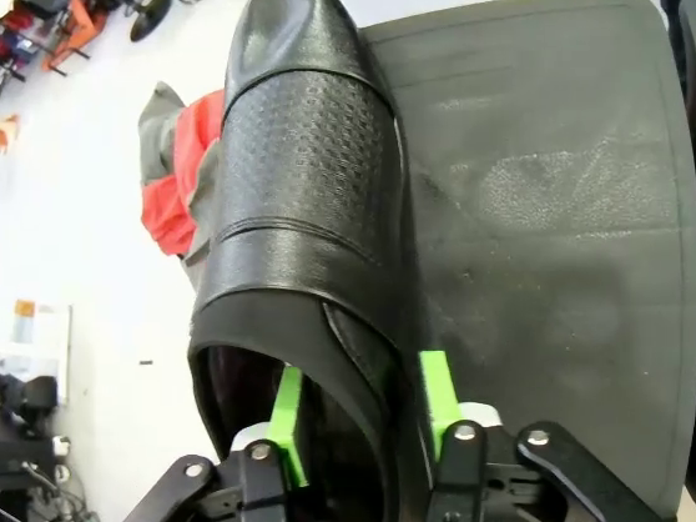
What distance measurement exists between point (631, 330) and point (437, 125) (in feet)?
0.411

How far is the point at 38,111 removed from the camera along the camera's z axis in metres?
2.788

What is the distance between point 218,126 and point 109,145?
6.568 ft

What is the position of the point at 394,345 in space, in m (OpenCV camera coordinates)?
(0.015, 0.027, 0.143)

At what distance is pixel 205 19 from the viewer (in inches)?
77.86

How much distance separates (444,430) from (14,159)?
3906mm

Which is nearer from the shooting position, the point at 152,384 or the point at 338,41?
the point at 338,41

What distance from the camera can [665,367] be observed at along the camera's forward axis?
15.8 centimetres

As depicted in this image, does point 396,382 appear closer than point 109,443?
Yes

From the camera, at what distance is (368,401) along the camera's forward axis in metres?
0.124

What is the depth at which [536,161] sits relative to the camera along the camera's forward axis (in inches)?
7.02

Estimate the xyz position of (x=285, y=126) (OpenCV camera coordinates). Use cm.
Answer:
(-2.3, -4.9, 15.9)

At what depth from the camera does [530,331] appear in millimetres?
185

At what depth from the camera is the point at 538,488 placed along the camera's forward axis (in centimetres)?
8.8

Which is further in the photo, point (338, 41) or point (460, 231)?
point (460, 231)

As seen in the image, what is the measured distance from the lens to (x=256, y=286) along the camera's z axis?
0.422 ft

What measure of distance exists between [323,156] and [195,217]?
19.06 inches
